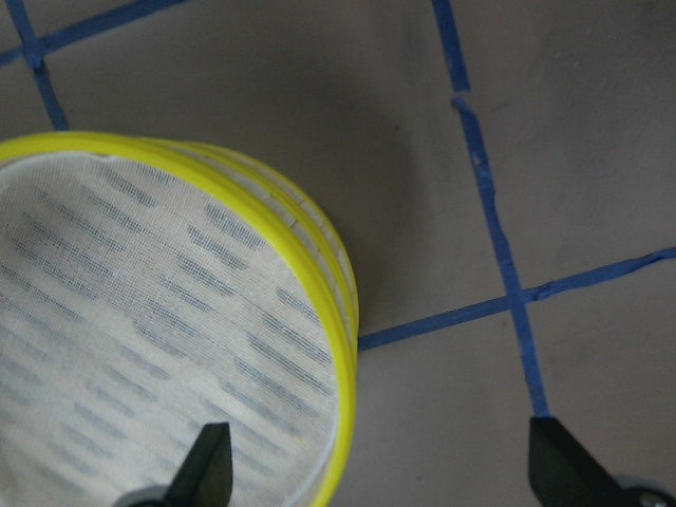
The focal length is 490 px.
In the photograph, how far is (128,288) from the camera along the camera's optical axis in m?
0.233

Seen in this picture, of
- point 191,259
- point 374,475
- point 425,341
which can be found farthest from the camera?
point 374,475

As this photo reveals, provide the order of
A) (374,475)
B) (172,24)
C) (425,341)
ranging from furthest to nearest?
(374,475)
(425,341)
(172,24)

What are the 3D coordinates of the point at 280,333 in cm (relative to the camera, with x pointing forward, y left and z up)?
(23.5, 2.9, -3.8)

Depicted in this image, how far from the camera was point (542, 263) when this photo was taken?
312mm

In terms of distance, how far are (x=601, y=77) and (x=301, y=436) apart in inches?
10.39

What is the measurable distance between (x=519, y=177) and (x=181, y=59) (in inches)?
8.53

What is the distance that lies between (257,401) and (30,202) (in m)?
0.140

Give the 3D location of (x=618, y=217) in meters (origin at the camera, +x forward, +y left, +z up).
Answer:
(0.304, -0.172, 0.023)

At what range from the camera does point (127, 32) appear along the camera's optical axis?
29.1cm

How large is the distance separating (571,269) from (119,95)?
0.302 m

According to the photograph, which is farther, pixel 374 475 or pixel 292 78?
pixel 374 475

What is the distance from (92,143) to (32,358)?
125mm

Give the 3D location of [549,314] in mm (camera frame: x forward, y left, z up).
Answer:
(319, -136, -39)

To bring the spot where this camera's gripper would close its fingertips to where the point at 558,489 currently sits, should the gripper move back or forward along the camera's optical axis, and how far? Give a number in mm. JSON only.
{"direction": "back", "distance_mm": 34}

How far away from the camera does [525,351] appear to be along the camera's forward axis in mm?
324

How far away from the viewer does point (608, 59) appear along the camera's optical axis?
0.285m

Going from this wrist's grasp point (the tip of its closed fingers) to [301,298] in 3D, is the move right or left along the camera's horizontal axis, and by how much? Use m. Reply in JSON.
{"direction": "left", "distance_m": 0.030}

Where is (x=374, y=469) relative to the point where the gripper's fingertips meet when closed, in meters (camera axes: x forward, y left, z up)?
(0.187, -0.012, -0.095)

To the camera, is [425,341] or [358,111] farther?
[425,341]

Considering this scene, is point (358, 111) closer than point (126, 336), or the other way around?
point (126, 336)

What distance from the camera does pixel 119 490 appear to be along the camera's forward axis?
256 millimetres

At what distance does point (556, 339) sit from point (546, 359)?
1.5 centimetres

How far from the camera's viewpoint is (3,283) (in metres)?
0.235

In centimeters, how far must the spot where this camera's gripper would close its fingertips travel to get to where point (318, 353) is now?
8.0

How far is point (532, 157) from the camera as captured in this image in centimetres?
29.9

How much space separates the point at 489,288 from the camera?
0.316 metres
